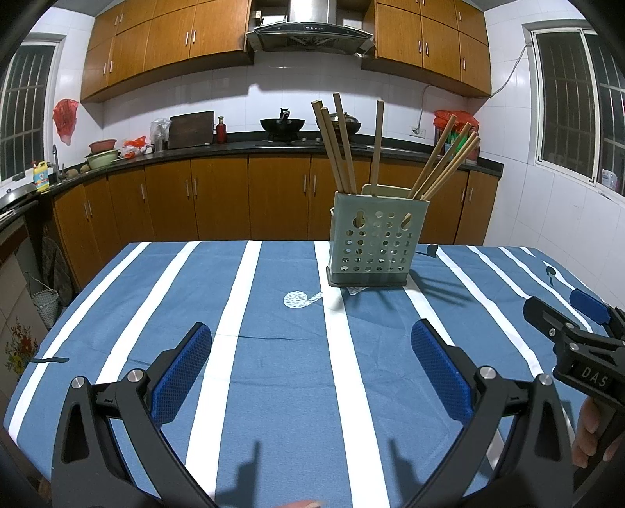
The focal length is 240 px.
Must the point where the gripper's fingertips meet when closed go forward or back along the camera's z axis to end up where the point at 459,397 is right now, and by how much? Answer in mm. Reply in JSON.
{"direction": "back", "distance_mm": 70}

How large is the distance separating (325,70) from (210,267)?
1924 mm

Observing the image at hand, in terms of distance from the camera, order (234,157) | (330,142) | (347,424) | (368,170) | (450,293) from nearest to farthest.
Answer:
(347,424)
(330,142)
(450,293)
(234,157)
(368,170)

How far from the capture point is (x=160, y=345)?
0.228 meters

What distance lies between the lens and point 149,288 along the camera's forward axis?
31.7 centimetres

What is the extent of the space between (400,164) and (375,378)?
4.852 feet

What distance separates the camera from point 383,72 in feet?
5.060

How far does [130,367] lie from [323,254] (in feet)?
1.189

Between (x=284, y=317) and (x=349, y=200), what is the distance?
0.547 ft

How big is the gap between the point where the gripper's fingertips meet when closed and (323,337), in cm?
15.1

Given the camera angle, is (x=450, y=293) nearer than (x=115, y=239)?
Yes

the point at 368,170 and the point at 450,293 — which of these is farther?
the point at 368,170

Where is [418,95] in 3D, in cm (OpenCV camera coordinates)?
(94.6, -140.3, 164.8)

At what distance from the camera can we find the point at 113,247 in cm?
141.0

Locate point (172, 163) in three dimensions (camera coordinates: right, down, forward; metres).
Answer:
(-0.890, -0.574, 1.280)

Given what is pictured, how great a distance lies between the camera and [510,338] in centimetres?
24.4

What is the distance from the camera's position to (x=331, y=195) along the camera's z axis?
1484mm

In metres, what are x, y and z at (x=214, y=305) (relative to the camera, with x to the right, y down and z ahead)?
(-0.132, 0.070, 0.303)

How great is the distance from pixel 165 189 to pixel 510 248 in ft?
5.944

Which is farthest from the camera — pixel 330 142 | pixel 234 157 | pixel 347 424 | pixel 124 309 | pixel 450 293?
pixel 234 157

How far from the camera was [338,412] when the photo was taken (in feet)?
0.598

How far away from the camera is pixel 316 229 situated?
158.8cm

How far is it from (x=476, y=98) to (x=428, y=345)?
2.545 m

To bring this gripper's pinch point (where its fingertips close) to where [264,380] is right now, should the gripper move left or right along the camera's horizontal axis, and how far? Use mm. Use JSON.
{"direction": "left", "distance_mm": 46}

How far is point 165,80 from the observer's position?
4.623ft

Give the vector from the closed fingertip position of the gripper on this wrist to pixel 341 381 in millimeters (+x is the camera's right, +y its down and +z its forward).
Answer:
(30, 92, 84)
